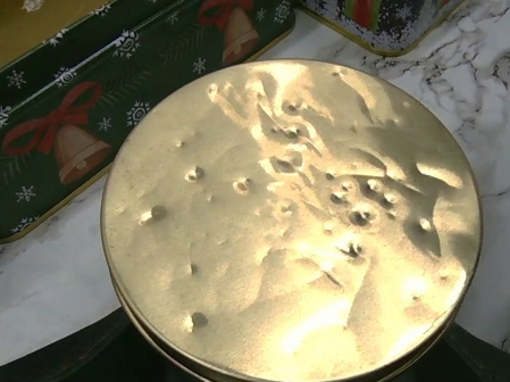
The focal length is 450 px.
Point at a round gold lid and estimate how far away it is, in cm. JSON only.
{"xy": [291, 226], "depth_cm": 9.2}
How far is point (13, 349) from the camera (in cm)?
14.3
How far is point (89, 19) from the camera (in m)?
0.132
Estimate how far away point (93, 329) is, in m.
0.111
